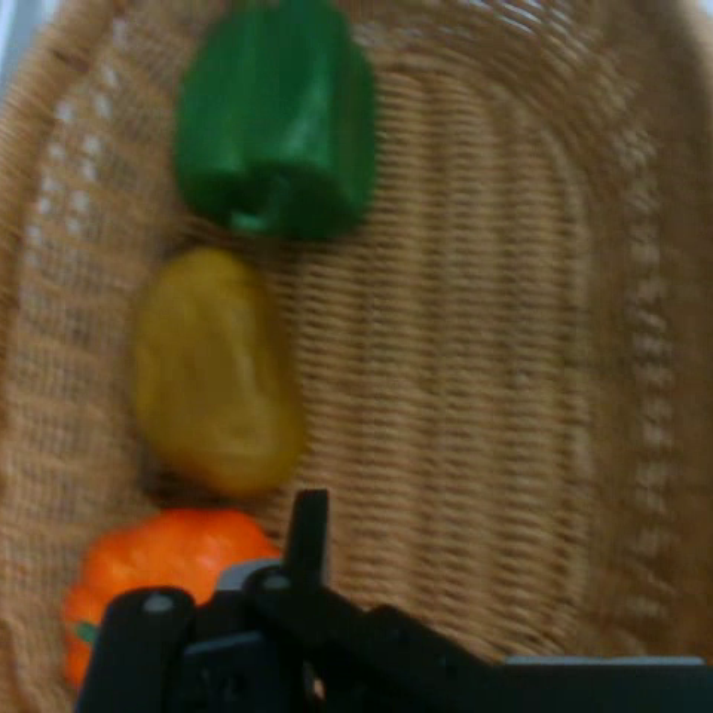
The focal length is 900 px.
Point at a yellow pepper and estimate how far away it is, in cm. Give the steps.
Position in the image: (214, 372)
Opposite edges: (184, 253), (237, 501)
Size in pixels = √((237 − 184)² + (501 − 253)²) = 254 px
True size ≈ 9.4 cm
Depth = focal length × true size / size in pixels = 900 × 9.4 / 254 = 33.3 cm
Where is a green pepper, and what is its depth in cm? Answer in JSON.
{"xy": [280, 127], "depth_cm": 31.4}
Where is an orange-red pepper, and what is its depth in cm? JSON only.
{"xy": [159, 574], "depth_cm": 30.9}
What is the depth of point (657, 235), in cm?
31.4
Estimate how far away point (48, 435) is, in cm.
34.6
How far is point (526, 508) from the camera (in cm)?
33.1
